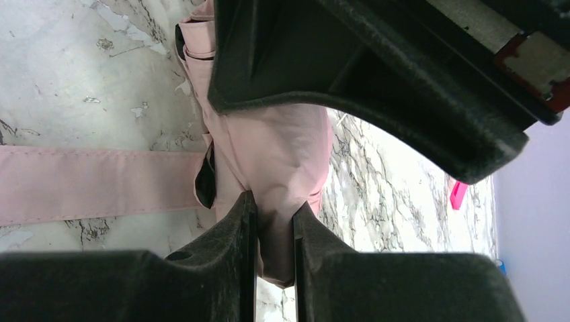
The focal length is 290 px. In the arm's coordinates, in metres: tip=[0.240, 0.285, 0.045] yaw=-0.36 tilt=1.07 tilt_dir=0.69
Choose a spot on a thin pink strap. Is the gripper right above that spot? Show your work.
Thin pink strap: pixel (62, 184)
Going straight down, the gripper lands at: (276, 199)
Error right in the image ≈ -0.086 m
Error up in the image ≈ 0.012 m
Image right, in the arm's axes = (cos(yaw), sin(yaw)) = (cos(-0.36), sin(-0.36)) = (0.936, -0.352)
Image up, in the arm's axes = (-sin(yaw), cos(yaw)) = (0.352, 0.936)
Move = error right × image right + error up × image up = -0.086 × (0.936, -0.352) + 0.012 × (0.352, 0.936) = (-0.076, 0.042) m
Target = tip + move = (0.240, 0.285) + (-0.076, 0.042) = (0.164, 0.327) m
Length of the move = √((-0.076)² + 0.042²) = 0.087 m
Lined up (within 0.02 m)? 0.087 ≥ 0.02, so no
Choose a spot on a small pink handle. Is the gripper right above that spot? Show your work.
Small pink handle: pixel (454, 197)
Going straight down, the gripper lands at: (276, 199)
Error right in the image ≈ 0.351 m
Error up in the image ≈ -0.036 m
Image right, in the arm's axes = (cos(yaw), sin(yaw)) = (cos(-0.36), sin(-0.36)) = (0.936, -0.352)
Image up, in the arm's axes = (-sin(yaw), cos(yaw)) = (0.352, 0.936)
Move = error right × image right + error up × image up = 0.351 × (0.936, -0.352) + (-0.036) × (0.352, 0.936) = (0.316, -0.157) m
Target = tip + move = (0.240, 0.285) + (0.316, -0.157) = (0.556, 0.128) m
Length of the move = √(0.316² + (-0.157)²) = 0.353 m
Lined up (within 0.02 m)? 0.353 ≥ 0.02, so no
